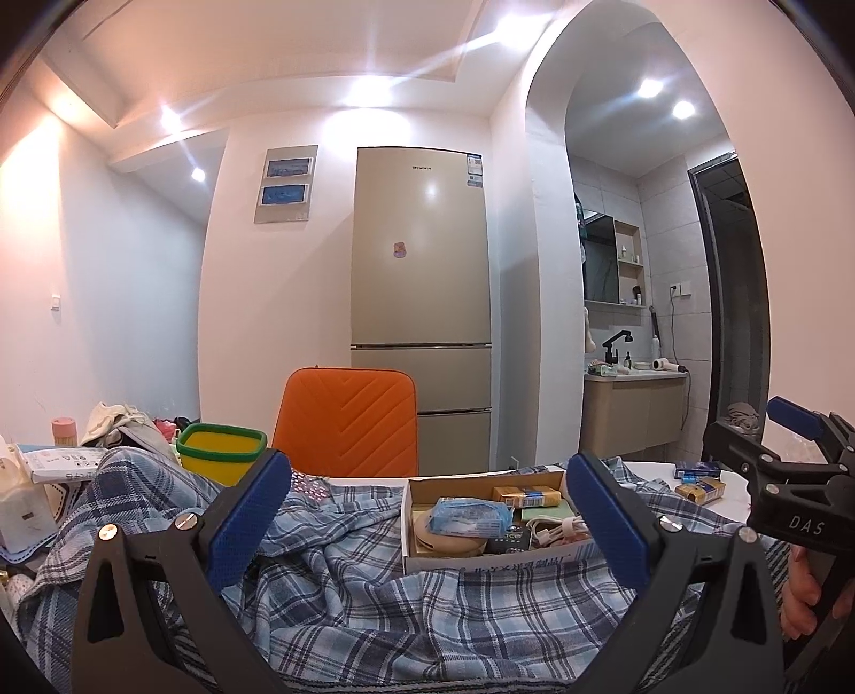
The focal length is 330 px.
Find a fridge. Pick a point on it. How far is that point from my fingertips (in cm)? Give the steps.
Where the fingertips would meet: pixel (425, 441), depth ≈ 13.1 cm
Fridge: pixel (420, 266), depth ≈ 118.0 cm
Ahead = object depth - fingertip depth = 118.0 - 13.1 = 104.9 cm
Right of the fingertips ≈ -2.0 cm
Down from the fingertips ≈ -36.7 cm
Straight-line distance = √(ahead² + right² + down²) = √(104.9² + (-2.0)² + (-36.7)²) = 111.2 cm
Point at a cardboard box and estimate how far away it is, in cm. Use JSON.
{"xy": [426, 490], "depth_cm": 44.0}
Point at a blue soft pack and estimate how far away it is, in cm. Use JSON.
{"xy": [455, 517], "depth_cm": 29.6}
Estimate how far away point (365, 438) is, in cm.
72.6
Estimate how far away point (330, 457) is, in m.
0.73
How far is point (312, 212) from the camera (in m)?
1.59
